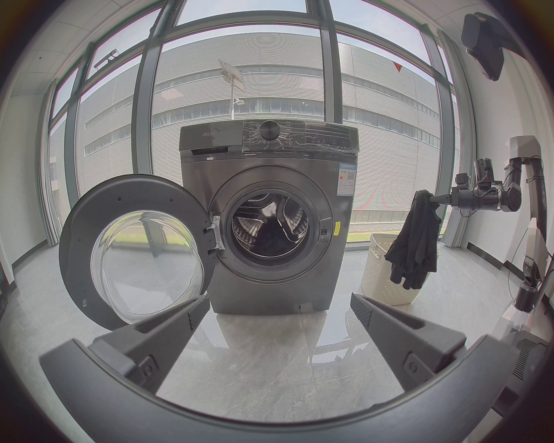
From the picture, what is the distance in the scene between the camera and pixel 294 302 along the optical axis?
2.120 feet

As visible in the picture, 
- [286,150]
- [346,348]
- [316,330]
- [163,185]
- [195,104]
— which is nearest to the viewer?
[163,185]

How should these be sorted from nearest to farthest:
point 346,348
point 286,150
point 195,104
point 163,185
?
1. point 163,185
2. point 286,150
3. point 346,348
4. point 195,104

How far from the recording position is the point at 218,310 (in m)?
0.653

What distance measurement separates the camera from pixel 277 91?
0.864 m

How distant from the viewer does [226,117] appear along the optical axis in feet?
3.014

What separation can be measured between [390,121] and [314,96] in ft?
2.277

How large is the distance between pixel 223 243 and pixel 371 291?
31.96 inches

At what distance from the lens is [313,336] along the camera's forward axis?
57.4 cm

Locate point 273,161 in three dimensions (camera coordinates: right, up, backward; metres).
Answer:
(-0.009, 0.183, -0.438)

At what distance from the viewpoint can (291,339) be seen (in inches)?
22.13

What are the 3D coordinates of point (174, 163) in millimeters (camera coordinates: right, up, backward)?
(-795, 456, -990)

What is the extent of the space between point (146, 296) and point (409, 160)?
6.290 feet

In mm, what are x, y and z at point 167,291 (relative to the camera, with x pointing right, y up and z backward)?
(-329, -210, -366)

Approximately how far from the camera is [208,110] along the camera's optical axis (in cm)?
89.3

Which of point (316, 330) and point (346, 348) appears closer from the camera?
point (346, 348)

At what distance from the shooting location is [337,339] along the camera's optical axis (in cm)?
54.3

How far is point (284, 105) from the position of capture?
897 millimetres

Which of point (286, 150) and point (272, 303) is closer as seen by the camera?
point (286, 150)

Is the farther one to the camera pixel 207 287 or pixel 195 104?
pixel 195 104

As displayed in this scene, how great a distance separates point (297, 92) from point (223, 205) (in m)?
1.015

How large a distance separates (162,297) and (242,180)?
44.3 cm

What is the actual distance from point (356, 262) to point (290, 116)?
4.044 feet
